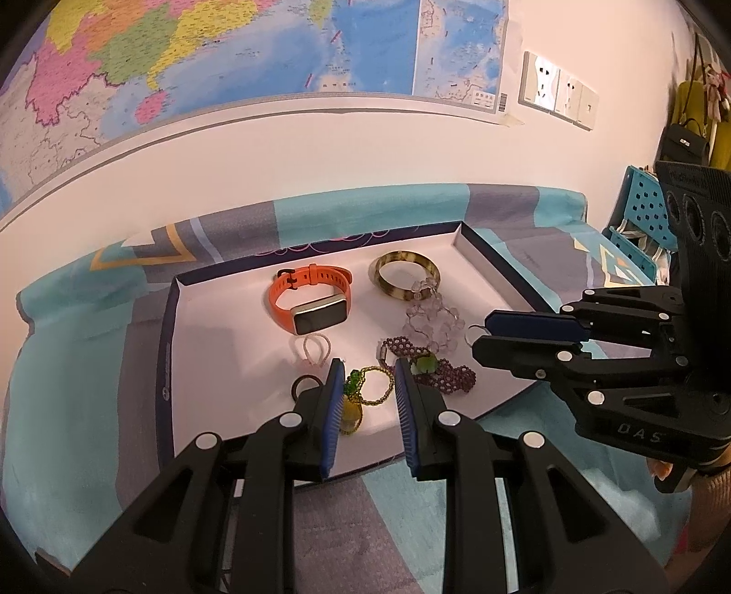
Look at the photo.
### Please compare the orange silicone smartwatch and pixel (x=574, y=356) and say which is nearer to the camera. Tell me briefly.
Pretty sure it's pixel (x=574, y=356).

### Tell me the distance from the viewpoint to pixel (x=214, y=147). A rough figure will do. Tell me briefly.
Roughly 221 mm from the viewpoint.

### Which of pixel (x=557, y=248) and pixel (x=150, y=358) is the camera farther from? Tell me briefly.
I'd go with pixel (x=557, y=248).

